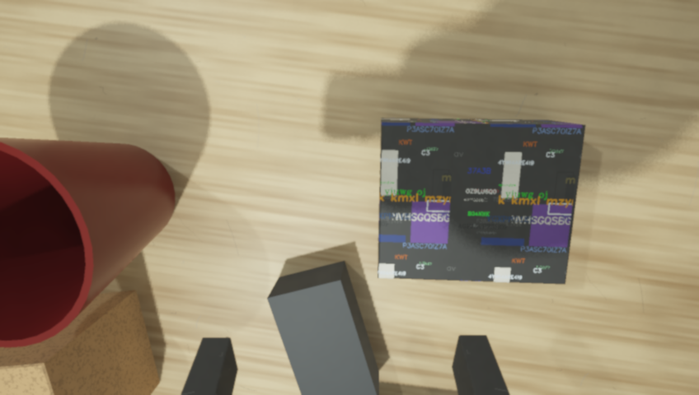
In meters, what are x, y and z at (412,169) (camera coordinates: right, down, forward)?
(0.028, -0.013, 0.198)

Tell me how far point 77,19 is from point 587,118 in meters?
0.28

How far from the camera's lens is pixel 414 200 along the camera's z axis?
20.1cm

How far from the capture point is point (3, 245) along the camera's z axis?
0.21 metres

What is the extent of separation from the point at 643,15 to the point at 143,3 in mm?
256

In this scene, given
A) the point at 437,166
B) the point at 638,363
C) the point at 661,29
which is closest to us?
the point at 437,166

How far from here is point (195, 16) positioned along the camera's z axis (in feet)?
0.76

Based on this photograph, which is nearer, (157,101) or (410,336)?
(157,101)

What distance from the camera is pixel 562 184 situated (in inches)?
7.69

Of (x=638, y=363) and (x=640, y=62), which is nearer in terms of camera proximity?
(x=640, y=62)

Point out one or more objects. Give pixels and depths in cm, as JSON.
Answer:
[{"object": "box", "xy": [477, 199], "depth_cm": 19.9}, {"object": "block", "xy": [324, 332], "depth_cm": 23.7}, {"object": "cup", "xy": [48, 234], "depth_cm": 23.1}]

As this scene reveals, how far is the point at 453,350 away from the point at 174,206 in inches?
7.37

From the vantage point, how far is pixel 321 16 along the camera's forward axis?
22.8 cm

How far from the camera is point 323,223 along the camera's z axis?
0.831ft

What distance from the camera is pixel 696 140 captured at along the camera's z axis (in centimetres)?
23.0

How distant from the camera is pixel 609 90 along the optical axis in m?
0.23

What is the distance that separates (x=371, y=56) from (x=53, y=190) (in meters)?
0.18

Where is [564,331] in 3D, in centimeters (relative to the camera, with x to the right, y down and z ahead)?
(12.6, 7.9, 25.8)
